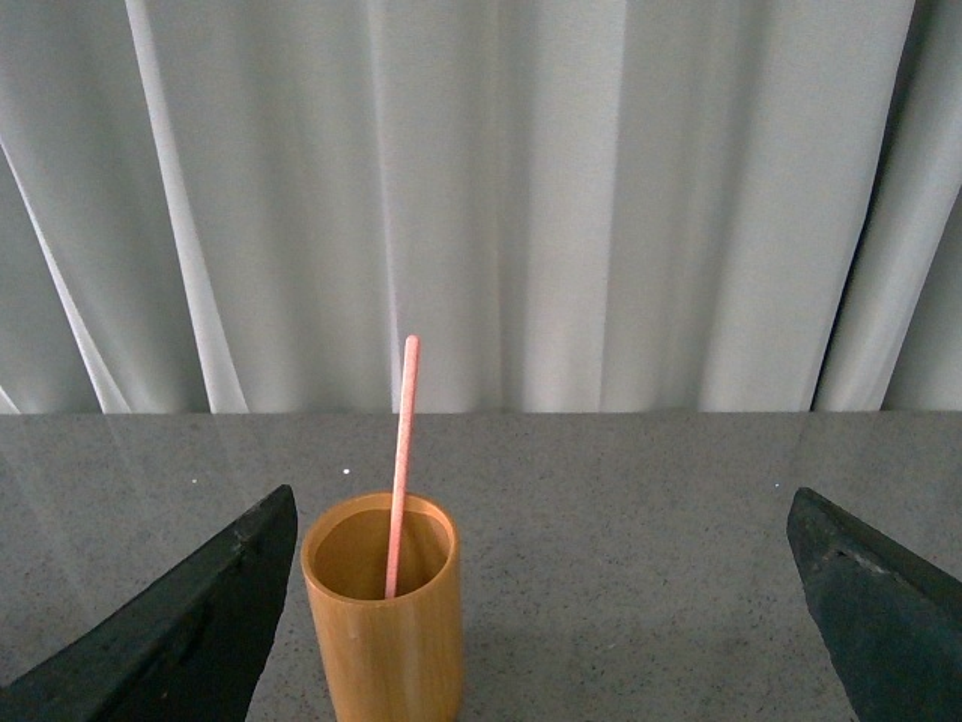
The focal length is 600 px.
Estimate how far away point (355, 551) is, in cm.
33.9
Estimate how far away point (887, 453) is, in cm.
57.4
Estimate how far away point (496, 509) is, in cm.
51.4
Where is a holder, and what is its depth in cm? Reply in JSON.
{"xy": [384, 617], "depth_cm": 27.4}
